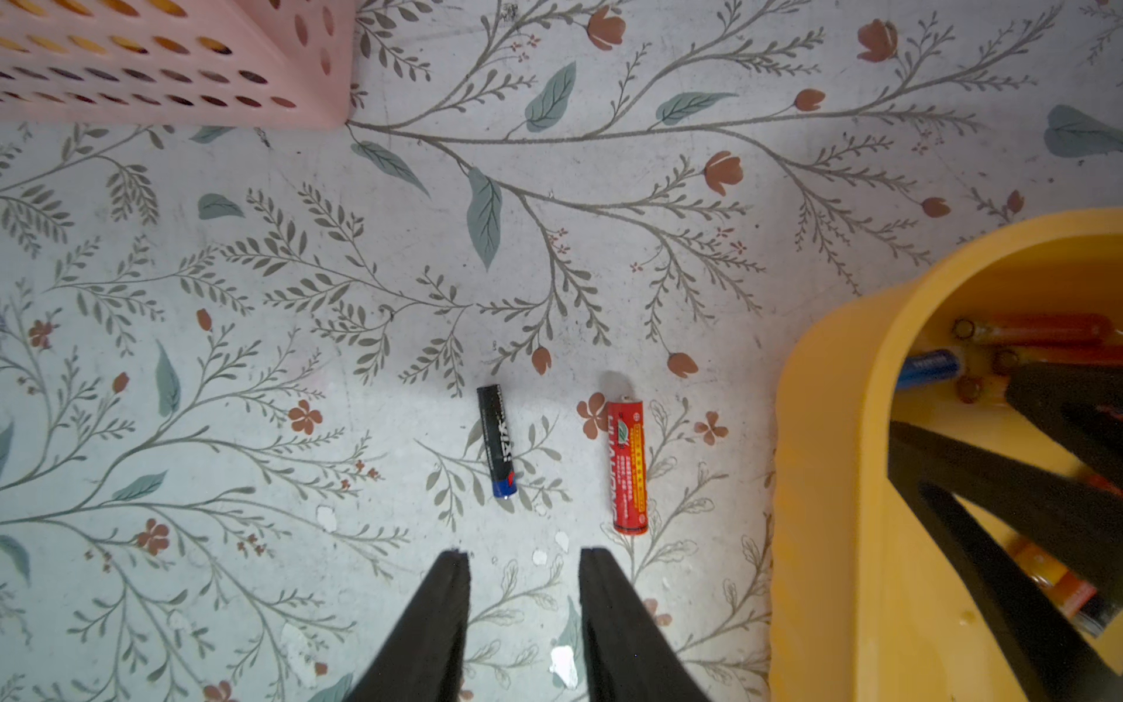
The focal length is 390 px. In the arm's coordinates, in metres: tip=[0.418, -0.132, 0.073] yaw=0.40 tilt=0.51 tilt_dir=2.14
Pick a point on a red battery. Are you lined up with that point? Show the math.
Red battery: pixel (626, 413)
Going straight down, the gripper lands at: (551, 480)
Gap right in the image: about 0.029 m
Gap up in the image: about 0.028 m
Image right, in the arm's axes = (cos(yaw), sin(yaw)) = (cos(0.40), sin(0.40)) = (0.921, 0.389)
Image up, in the arm's axes = (-sin(yaw), cos(yaw)) = (-0.389, 0.921)
Move = gap right * image right + gap up * image up = 0.029 * (0.921, 0.389) + 0.028 * (-0.389, 0.921) = (0.016, 0.037) m
Goal = tip + move = (0.418, -0.132) + (0.016, 0.037) = (0.434, -0.095) m
Length of the move = sqrt(0.016^2 + 0.037^2) = 0.040 m
Lined up (within 0.02 m)? 0.040 >= 0.02, so no
